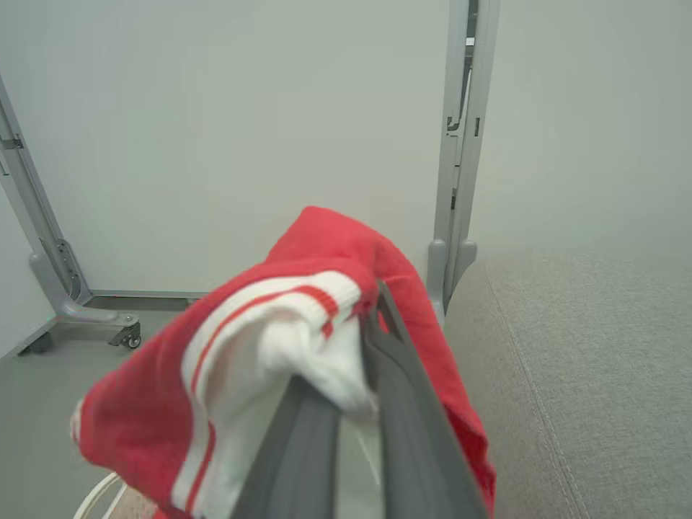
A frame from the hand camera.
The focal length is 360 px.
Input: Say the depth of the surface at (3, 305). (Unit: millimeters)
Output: 733 mm.
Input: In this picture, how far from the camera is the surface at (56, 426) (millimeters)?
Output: 681 mm.
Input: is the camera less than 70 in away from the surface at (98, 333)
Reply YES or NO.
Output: YES.
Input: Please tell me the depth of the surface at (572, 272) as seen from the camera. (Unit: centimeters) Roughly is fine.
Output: 43 cm.
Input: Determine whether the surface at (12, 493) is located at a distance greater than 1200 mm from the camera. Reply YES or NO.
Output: NO.
